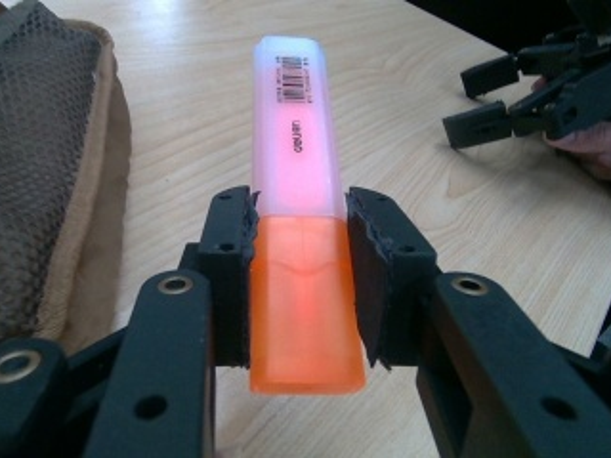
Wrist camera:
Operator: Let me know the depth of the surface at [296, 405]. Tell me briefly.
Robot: The surface at [296, 405] appears at a camera distance of 16 centimeters.
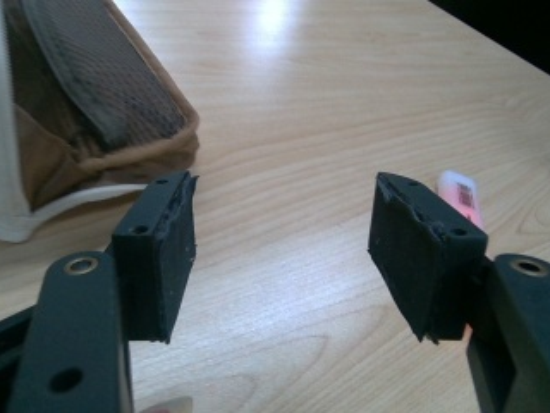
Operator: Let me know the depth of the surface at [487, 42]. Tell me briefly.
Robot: The surface at [487, 42] appears at a camera distance of 57 centimeters.
